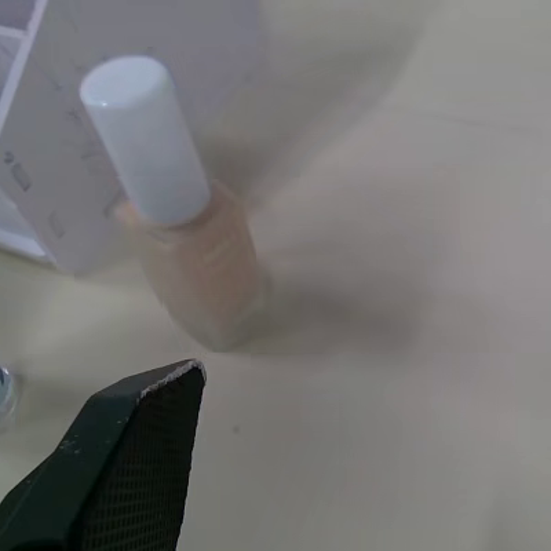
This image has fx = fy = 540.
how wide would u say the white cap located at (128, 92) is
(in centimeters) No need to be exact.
Best guess: 2cm.

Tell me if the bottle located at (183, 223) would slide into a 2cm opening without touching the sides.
no

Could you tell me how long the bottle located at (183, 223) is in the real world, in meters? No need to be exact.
It measures roughly 0.11m.

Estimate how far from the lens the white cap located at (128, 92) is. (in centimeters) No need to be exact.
About 14cm from the camera.

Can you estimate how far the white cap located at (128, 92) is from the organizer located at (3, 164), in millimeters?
My estimate is 87mm.

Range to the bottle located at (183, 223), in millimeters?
174mm, roughly.

